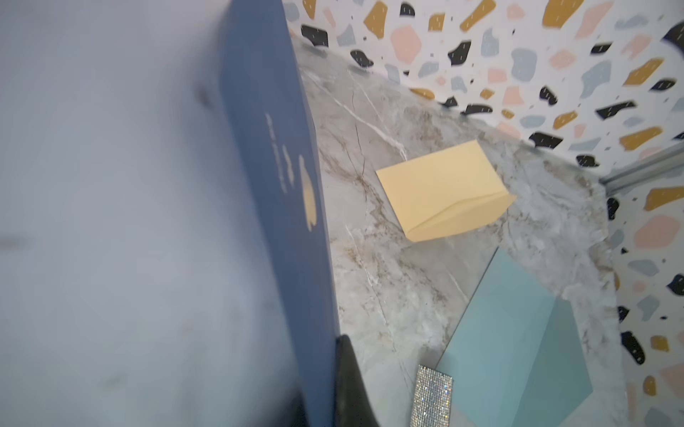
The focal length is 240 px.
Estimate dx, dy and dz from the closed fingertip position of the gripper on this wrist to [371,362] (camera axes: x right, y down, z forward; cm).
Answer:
(4.2, 12.4, 20.3)

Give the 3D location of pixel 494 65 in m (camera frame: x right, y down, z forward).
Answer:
(0.266, -0.230, 0.404)

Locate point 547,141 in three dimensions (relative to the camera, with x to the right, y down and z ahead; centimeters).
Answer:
(41.7, -13.0, 47.5)

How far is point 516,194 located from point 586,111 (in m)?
0.17

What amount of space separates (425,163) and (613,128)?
1.077 feet

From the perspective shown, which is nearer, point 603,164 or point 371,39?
point 371,39

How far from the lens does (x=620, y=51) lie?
33.3 cm

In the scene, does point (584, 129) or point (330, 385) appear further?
point (584, 129)

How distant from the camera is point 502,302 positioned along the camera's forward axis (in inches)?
13.89

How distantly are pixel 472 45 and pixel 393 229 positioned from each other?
310 mm

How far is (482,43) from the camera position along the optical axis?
1.255 feet

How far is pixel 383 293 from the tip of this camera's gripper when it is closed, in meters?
0.25

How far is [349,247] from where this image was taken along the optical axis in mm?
343

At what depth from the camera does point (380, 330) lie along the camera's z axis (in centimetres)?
31.3

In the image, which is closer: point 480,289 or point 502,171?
point 480,289

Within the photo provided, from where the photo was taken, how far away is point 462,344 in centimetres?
32.3

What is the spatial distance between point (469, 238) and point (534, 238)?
123 millimetres

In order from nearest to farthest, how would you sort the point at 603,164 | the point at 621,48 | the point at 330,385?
the point at 330,385, the point at 621,48, the point at 603,164

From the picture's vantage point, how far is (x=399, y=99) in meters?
0.46

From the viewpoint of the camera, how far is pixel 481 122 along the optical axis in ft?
1.58

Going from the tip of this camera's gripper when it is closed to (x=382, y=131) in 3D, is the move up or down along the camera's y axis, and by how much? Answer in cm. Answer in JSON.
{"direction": "up", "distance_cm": 18.3}

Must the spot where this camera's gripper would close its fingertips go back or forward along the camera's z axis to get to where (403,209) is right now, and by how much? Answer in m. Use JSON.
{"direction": "forward", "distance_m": 0.281}

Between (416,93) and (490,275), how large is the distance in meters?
0.35

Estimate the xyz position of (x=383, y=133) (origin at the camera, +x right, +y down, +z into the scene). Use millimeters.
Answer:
(82, -128, 422)

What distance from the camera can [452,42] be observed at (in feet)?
1.30

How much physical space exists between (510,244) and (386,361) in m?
0.27

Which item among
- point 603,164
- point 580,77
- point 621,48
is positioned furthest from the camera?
point 603,164
